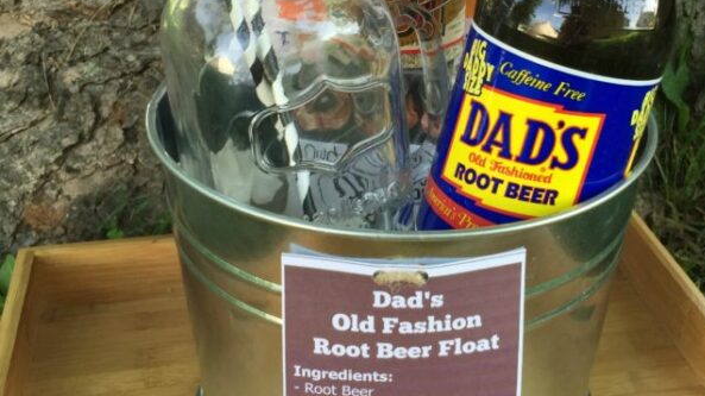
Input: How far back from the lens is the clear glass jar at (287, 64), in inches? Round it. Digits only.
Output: 24
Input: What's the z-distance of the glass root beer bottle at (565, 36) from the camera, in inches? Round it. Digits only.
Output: 23
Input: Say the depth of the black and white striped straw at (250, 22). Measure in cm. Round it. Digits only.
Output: 57
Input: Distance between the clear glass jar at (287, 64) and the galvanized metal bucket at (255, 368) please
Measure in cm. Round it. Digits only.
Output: 14
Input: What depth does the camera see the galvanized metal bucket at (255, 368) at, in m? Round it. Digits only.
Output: 0.58
